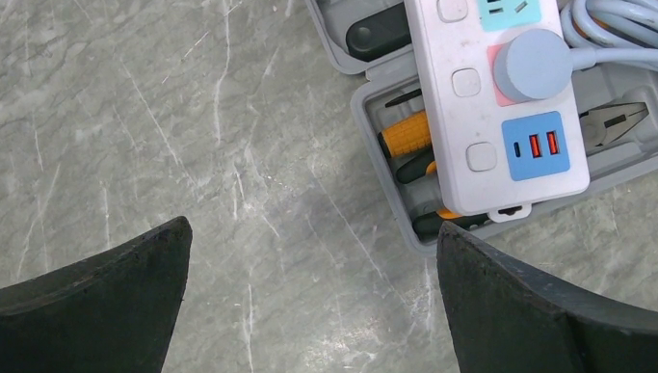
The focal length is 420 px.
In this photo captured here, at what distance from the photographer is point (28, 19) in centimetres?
30.8

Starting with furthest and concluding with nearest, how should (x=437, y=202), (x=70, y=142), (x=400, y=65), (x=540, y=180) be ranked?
(x=70, y=142) > (x=437, y=202) > (x=400, y=65) > (x=540, y=180)

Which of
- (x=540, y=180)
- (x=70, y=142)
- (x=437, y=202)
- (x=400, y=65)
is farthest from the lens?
(x=70, y=142)

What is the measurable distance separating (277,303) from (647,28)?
29.9 centimetres

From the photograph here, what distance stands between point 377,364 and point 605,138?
0.712 feet

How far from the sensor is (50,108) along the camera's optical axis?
0.310 m

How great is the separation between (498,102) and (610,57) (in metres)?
0.061

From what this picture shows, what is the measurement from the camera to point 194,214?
12.07 inches

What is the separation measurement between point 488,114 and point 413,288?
13.5cm

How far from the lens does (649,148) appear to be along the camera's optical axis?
0.881 ft

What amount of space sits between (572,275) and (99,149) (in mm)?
354

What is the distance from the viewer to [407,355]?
0.301m

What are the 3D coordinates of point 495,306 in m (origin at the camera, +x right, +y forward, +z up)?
(0.038, 0.095, -0.027)

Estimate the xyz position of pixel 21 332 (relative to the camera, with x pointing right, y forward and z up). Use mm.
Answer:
(-51, 68, -24)

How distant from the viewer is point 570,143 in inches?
9.00

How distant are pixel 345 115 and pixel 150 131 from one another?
144mm

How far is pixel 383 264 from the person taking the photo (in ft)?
0.978

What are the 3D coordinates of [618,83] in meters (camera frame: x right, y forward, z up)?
(0.191, 0.269, 0.068)

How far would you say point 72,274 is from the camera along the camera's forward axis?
0.093 meters

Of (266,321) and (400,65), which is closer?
(400,65)

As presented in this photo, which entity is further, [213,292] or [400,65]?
[213,292]

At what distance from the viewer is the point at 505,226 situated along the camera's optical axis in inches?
10.40

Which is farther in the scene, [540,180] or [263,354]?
[263,354]
